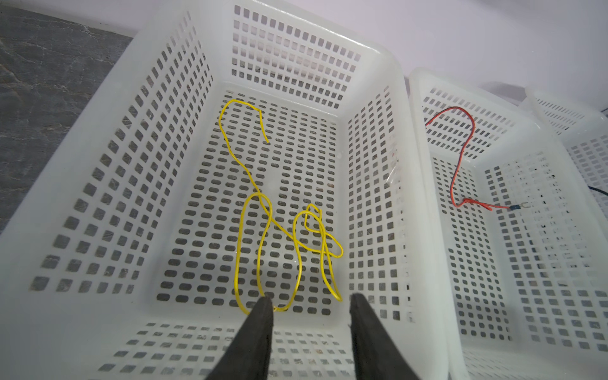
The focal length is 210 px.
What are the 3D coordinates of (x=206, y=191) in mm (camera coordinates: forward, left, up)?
(239, 114, -5)

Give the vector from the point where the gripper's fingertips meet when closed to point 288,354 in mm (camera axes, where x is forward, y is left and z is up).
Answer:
(70, 14, -70)

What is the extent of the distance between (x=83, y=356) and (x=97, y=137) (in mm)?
122

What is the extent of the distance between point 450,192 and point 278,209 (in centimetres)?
26.0

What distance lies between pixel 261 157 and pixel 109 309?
0.19 meters

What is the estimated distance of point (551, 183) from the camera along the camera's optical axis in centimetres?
30.9

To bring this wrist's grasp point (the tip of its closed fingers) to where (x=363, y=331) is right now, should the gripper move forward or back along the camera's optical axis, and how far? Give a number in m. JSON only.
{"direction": "back", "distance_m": 0.021}

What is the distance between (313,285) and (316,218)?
0.230 ft

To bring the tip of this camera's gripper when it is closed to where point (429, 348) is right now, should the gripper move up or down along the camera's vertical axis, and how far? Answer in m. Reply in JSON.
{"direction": "down", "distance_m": 0.054}

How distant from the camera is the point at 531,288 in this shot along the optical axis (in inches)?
11.61

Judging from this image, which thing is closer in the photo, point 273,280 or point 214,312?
point 214,312

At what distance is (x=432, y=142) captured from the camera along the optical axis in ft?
1.22

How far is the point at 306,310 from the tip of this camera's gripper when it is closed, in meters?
0.15

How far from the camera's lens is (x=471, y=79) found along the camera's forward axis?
16.57 inches

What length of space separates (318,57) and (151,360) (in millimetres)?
322

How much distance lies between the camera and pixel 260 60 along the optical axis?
0.29m

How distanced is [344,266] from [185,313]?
16.4cm

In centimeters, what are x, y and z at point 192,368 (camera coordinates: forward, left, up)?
(13.3, 7.3, -10.6)

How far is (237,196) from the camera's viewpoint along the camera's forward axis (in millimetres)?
247

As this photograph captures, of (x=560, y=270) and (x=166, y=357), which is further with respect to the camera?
(x=560, y=270)

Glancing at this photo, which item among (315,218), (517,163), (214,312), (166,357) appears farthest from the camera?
(517,163)

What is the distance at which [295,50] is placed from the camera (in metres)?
0.28

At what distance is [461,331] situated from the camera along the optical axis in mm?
268

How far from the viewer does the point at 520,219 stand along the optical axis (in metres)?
0.33

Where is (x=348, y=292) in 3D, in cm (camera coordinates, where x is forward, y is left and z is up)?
(23.1, -4.4, -10.6)

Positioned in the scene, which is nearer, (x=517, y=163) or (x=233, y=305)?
(x=233, y=305)

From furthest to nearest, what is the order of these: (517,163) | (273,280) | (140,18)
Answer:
(517,163) → (140,18) → (273,280)
